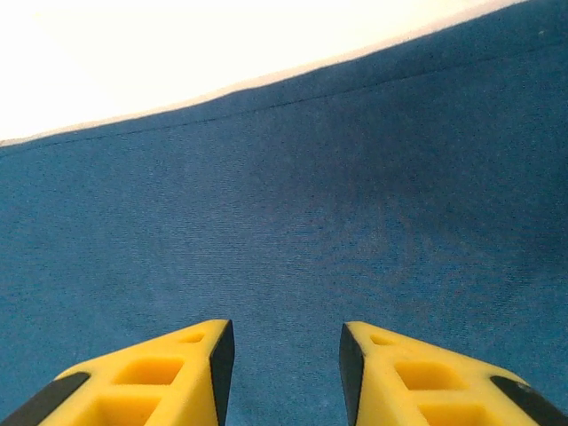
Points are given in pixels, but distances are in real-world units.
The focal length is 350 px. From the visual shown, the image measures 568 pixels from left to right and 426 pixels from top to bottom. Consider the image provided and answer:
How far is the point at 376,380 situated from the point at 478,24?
113 mm

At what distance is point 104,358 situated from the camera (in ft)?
0.229

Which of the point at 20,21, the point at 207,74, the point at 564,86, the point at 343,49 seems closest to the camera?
the point at 564,86

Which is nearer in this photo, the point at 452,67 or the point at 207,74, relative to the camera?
the point at 452,67

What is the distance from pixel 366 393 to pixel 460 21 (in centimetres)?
11.6

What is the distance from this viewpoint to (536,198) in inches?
4.35

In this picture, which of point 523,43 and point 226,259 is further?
point 226,259

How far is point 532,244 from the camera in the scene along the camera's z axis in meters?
0.112

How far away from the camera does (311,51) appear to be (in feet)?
0.432

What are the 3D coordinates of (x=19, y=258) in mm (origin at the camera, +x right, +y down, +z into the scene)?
(-153, 27, 202)

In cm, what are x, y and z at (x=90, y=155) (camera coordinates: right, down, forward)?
(-9.7, -2.9, 17.5)

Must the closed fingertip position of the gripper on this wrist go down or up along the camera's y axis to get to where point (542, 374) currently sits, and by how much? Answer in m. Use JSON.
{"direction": "down", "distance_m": 0.020}

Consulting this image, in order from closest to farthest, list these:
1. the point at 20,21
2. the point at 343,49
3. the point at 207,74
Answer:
1. the point at 343,49
2. the point at 207,74
3. the point at 20,21

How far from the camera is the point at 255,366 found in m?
0.153

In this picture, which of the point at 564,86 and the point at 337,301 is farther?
the point at 337,301

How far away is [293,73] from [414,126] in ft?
0.164

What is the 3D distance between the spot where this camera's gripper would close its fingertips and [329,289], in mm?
47

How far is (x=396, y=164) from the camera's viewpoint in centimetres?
12.5

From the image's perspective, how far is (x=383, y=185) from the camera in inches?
4.99

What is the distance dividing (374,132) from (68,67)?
0.156m

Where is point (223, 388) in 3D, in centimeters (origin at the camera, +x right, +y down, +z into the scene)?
(-1.4, 4.2, 8.4)

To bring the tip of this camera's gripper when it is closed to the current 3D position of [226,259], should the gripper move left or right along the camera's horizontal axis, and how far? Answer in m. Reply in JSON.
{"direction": "left", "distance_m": 0.026}

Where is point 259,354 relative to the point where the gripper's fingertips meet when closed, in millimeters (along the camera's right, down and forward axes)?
(-11, 28, 58)

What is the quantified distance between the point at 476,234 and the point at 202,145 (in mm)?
112

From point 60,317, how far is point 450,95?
0.722 feet

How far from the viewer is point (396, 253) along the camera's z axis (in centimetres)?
12.8

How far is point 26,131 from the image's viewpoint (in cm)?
19.1
